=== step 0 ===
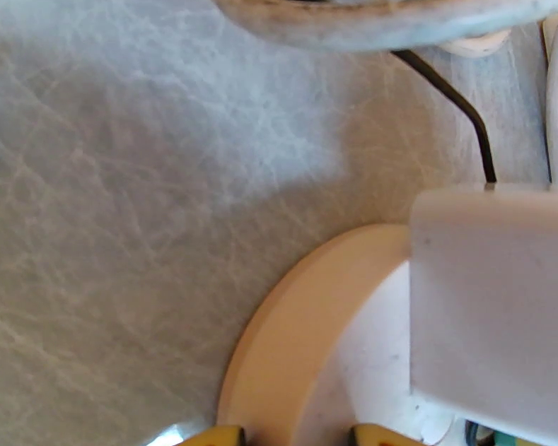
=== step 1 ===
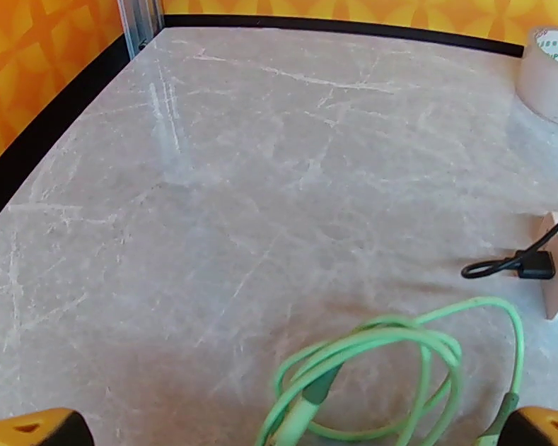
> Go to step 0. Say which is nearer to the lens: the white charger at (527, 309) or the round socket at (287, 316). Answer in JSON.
{"estimate": "white charger"}
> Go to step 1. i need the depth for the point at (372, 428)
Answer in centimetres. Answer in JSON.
{"estimate_cm": 16.8}
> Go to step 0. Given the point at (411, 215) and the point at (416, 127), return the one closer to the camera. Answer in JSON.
{"estimate": "point at (411, 215)"}
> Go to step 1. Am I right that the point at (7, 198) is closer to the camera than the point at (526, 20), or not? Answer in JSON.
{"estimate": true}
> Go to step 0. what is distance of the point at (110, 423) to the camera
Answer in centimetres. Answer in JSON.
{"estimate_cm": 8.9}
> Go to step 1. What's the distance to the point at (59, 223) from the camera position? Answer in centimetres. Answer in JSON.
{"estimate_cm": 24.7}
